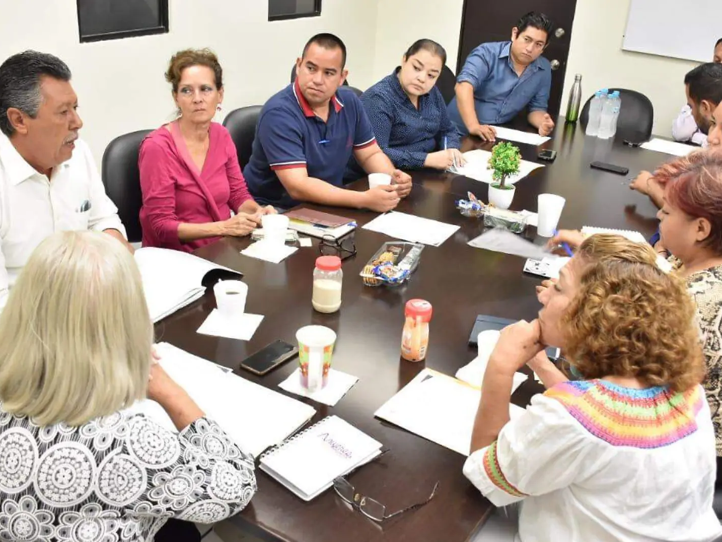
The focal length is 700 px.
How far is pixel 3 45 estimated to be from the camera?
10.3 feet

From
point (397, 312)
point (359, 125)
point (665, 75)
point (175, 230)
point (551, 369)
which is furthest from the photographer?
point (665, 75)

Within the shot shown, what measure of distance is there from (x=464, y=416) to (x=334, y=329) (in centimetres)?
45

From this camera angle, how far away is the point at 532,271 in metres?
2.21

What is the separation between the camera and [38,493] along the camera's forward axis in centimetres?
113

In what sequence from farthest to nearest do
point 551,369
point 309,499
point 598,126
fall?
1. point 598,126
2. point 551,369
3. point 309,499

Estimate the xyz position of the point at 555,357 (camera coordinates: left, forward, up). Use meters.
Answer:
(-0.49, 1.74, -0.22)

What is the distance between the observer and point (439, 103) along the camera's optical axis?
3677 mm

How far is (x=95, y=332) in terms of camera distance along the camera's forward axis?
44.2 inches

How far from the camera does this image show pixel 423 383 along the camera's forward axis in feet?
5.27

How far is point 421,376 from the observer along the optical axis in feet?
5.36

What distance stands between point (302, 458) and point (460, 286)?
36.2 inches

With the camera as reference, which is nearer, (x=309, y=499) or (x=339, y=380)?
(x=309, y=499)

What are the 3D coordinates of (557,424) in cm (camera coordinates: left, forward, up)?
(-32, 114, -25)

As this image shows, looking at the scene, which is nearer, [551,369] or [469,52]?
[551,369]

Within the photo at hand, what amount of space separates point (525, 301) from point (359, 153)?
4.77 ft

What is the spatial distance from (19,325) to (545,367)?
1027 mm

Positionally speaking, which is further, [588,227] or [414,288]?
[588,227]

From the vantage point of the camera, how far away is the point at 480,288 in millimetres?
2099

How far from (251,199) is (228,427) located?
1.57 metres

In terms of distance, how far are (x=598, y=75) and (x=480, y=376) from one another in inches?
173

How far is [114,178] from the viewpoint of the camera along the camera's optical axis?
2541 millimetres

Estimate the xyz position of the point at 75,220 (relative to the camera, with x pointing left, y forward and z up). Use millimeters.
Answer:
(912, 2234, 161)
